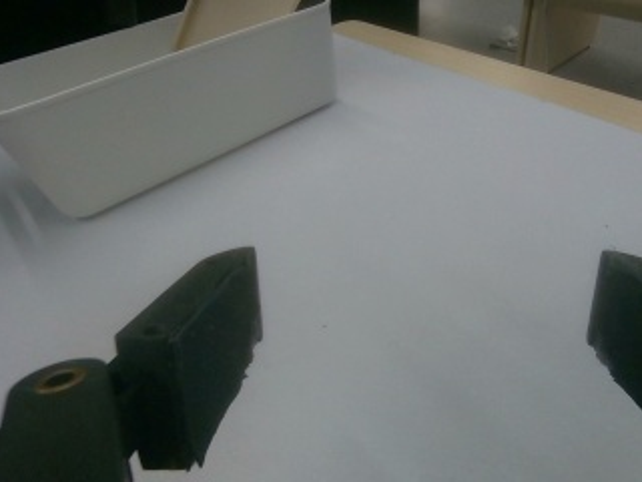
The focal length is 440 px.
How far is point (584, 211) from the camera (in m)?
0.298
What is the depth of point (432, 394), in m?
0.215
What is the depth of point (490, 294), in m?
0.256
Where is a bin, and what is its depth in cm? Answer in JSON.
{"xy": [161, 121], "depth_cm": 33.0}
